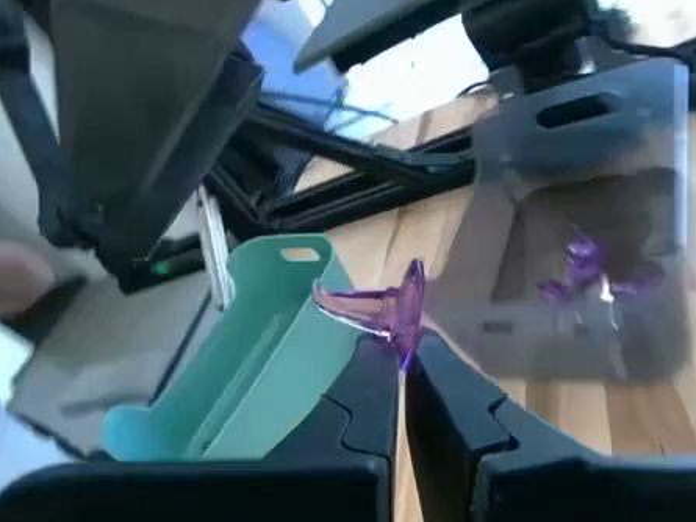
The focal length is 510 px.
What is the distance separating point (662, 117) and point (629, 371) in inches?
7.13

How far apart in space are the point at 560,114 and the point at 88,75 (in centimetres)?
34.7

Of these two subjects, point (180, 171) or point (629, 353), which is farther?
point (629, 353)

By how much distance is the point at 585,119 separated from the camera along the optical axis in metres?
0.36

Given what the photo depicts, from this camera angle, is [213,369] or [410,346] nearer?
[410,346]

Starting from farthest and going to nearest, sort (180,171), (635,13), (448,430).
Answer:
(635,13), (180,171), (448,430)

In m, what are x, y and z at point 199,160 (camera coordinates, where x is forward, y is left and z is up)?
(0.148, 0.043, 0.029)

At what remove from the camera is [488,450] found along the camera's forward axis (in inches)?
2.33

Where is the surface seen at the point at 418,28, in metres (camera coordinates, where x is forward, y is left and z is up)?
(0.818, -0.114, 0.374)

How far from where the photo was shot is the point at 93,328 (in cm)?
304.1

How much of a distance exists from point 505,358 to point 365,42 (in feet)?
2.33

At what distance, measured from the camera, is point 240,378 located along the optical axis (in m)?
0.45

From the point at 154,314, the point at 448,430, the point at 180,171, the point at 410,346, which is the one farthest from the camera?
the point at 154,314

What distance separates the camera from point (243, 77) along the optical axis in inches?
6.37

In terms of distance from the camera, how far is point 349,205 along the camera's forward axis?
21.16 inches

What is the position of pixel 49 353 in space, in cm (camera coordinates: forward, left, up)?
(314.2, 183.8, -57.3)

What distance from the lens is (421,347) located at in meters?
0.09

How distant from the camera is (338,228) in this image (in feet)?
1.81

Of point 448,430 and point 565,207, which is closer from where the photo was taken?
point 448,430

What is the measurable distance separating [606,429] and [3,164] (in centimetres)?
328.0

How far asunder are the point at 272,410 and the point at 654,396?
220 millimetres

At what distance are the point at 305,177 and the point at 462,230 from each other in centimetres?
37.9

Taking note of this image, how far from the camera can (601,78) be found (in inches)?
13.21
